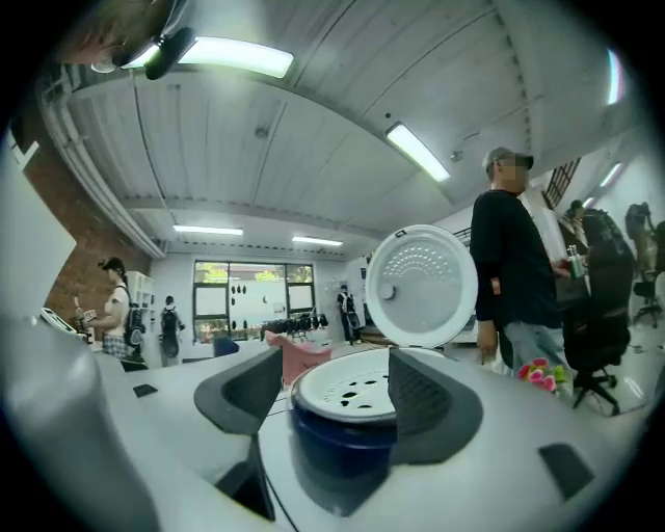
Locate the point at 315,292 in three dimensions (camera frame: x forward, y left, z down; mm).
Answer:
(5137, 570, 689)

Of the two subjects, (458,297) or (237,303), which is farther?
(237,303)

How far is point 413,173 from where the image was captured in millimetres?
2063

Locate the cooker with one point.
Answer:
[343, 436]

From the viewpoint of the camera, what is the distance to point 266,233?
10.957 feet

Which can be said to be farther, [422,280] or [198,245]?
[198,245]

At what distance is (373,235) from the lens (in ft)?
13.45

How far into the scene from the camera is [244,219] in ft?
8.32

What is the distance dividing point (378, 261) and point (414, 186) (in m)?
2.76

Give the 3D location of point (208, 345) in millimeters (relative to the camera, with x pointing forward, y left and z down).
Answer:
(2999, 2994, 1779)

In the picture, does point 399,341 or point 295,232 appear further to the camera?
point 295,232

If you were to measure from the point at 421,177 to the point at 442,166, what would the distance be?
688 millimetres

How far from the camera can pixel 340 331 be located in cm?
455.7

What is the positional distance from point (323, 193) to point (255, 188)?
43.01 inches

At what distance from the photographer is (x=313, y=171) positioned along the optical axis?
1963 mm

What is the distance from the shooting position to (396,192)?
253.5cm

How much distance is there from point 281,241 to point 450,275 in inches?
165.38

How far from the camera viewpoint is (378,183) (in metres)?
2.30
